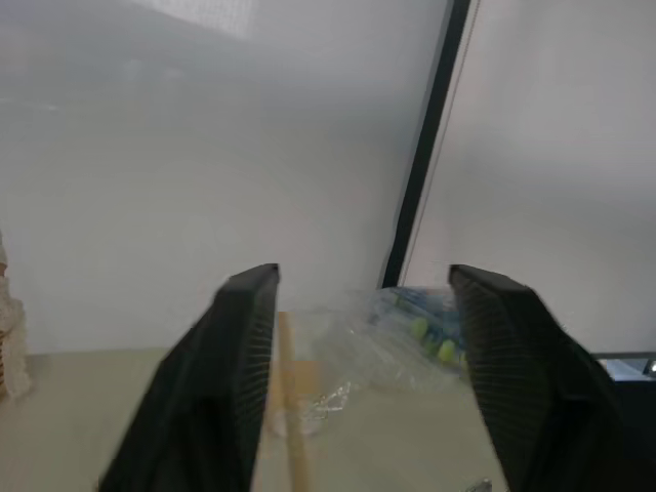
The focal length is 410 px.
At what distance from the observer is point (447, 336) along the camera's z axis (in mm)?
642

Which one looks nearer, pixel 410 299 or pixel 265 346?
pixel 265 346

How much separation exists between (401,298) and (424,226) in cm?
32.8

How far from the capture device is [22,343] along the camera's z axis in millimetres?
412

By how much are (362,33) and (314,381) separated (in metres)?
0.657

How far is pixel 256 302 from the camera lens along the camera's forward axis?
0.248ft

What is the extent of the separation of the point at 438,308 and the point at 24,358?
57.6cm

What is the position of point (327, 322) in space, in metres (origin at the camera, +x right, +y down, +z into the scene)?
(-0.002, 0.107, 0.574)

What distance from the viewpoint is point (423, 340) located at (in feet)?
2.135

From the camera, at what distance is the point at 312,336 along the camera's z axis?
0.531 m

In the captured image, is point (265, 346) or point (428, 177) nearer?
point (265, 346)

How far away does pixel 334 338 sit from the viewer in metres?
0.541

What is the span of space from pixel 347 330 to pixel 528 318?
20.01 inches

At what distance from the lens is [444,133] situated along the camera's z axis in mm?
900

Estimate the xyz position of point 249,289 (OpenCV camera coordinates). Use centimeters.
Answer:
(-1.5, 0.8, 7.8)

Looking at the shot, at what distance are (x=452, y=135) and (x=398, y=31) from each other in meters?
0.250

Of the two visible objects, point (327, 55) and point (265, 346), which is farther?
point (327, 55)

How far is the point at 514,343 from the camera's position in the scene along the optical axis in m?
0.070

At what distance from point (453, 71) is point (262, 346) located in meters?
0.898

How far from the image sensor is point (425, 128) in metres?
0.894

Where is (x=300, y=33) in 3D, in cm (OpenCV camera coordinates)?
(-5.0, -38.8, 73.5)
